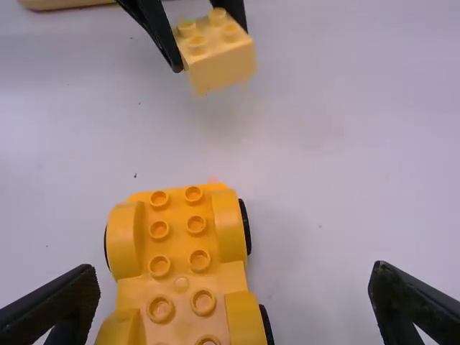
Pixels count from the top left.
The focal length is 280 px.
Query: Viewed upside down, would the yellow block seen at (218, 52) look higher in the photo than the black wheel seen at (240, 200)?
1) no 2) yes
Result: 1
Query: After mirroring the image left-to-right, which would appear higher, the yellow block seen at (218, 52) or the black wheel?
1) the black wheel 2) the yellow block
Result: 2
